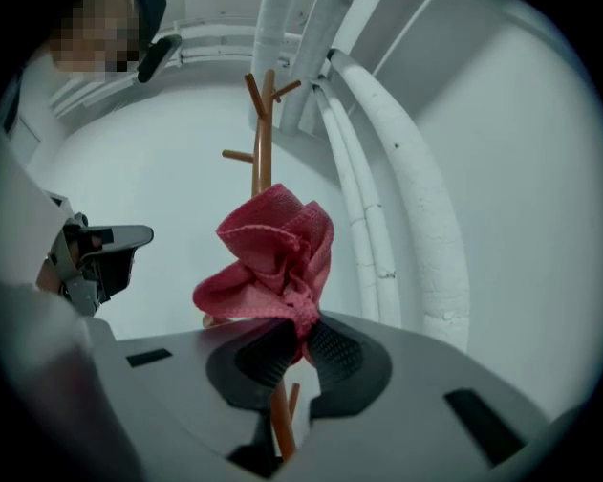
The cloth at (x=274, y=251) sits 3.9 in from the camera.
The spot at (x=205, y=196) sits 21.8 in from the camera.
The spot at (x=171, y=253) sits 18.1 in from the camera.
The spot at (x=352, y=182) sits 14.5 in from the camera.
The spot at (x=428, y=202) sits 7.1 in from the camera.
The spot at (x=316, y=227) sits 4.1 in from the camera.
